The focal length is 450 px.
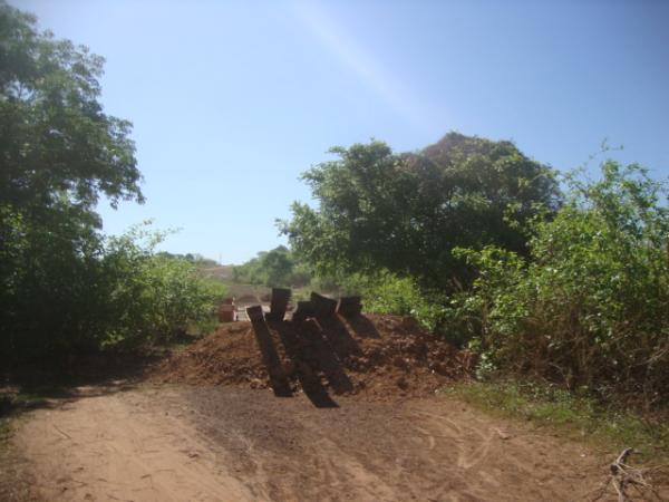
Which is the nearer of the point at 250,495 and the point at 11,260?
the point at 250,495

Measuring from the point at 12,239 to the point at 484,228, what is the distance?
10.5 metres

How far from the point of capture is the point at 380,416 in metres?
5.20

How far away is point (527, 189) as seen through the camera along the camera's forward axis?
12.6 metres

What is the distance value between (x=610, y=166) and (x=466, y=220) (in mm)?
6120

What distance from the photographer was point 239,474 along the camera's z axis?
12.0 ft

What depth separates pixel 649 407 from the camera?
456 centimetres

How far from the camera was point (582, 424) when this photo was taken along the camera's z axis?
14.6 feet

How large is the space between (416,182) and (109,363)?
8.86 meters

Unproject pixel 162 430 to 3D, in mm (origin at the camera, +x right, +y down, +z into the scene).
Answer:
(-1817, 1888, 4703)

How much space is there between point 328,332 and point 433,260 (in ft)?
18.1

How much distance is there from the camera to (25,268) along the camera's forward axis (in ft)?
26.7

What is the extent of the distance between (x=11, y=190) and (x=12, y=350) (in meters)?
3.97

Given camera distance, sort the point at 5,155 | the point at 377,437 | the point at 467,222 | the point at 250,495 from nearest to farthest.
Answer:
the point at 250,495
the point at 377,437
the point at 5,155
the point at 467,222

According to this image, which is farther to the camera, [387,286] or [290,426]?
[387,286]

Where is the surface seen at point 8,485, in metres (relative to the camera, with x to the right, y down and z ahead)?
(-2.47, 1.78, 3.38)

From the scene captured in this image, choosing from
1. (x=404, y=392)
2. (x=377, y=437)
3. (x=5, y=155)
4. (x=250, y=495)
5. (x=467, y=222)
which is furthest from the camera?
(x=467, y=222)

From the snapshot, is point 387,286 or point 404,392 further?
point 387,286

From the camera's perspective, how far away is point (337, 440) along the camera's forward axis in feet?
14.6

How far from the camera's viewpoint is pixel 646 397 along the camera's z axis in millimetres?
4551

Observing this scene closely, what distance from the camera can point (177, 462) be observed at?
12.7 ft

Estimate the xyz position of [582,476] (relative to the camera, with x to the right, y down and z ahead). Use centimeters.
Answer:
(197, 179, 354)

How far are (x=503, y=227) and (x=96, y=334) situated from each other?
9975 mm
